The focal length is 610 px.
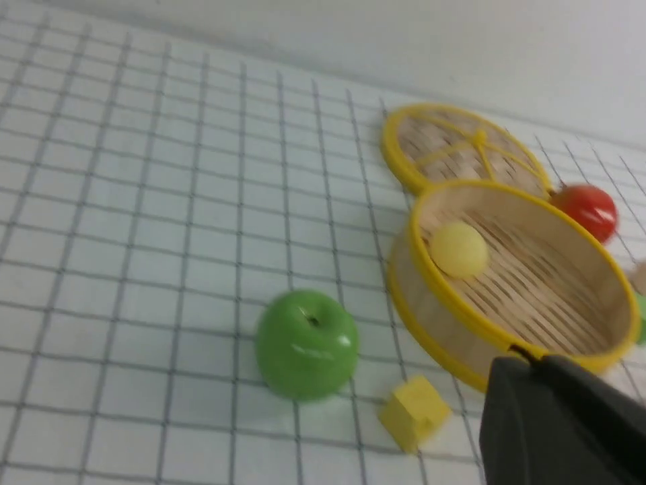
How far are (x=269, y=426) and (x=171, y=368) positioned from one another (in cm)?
8.6

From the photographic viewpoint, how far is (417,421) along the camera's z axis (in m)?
0.452

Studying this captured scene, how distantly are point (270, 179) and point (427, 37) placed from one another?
1.136 ft

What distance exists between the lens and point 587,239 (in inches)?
25.13

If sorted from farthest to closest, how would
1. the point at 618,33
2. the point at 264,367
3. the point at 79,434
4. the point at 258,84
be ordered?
the point at 618,33 → the point at 258,84 → the point at 264,367 → the point at 79,434

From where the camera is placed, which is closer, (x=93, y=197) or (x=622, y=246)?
(x=93, y=197)

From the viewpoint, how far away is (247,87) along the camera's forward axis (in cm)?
77.5

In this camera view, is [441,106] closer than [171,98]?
No

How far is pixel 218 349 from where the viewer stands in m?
0.482

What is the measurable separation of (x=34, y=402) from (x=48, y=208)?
0.626 ft

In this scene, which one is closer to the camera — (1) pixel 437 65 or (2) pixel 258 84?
(2) pixel 258 84

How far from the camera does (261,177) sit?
2.148 ft

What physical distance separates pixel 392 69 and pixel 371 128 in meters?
0.125

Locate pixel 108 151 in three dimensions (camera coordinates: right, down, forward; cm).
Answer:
(-21.7, -9.2, 60.7)

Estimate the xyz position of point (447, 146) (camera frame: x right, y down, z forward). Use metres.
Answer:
(0.155, -0.120, 0.772)

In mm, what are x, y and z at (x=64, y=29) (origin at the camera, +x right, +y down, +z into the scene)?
(-320, -263, 745)

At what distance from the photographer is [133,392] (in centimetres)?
43.4

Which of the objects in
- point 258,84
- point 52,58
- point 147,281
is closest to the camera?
point 147,281

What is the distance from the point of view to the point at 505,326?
55.6 centimetres

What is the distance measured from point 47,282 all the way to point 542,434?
18.08 inches

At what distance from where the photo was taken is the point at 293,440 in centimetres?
44.8

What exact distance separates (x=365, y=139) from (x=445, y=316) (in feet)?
1.059

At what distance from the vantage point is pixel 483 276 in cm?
59.7
